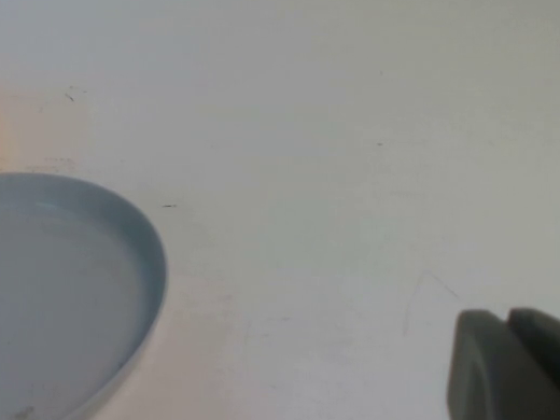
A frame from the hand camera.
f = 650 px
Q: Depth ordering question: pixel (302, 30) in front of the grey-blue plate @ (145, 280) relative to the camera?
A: no
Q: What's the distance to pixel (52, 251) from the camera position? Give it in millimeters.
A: 304mm, roughly.
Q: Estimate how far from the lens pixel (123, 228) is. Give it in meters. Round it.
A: It's about 0.31m away.
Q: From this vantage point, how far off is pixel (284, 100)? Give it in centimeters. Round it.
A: Depth: 43cm.
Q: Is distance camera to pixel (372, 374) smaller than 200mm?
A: no
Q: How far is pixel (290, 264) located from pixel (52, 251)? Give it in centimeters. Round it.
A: I'd say 11cm.
